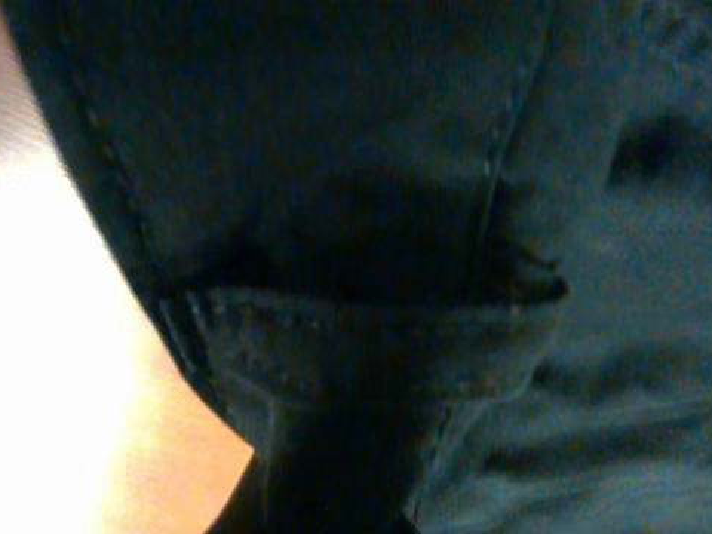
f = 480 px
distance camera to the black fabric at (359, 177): 14.2 cm
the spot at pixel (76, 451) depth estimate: 24.7 cm
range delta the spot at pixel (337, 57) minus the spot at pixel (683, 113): -3.2 cm
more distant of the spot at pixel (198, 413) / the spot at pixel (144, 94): The spot at pixel (198, 413)
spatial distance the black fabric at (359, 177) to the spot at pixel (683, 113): 10.7 cm
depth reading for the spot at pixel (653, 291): 19.6 cm
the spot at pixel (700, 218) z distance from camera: 18.0 cm
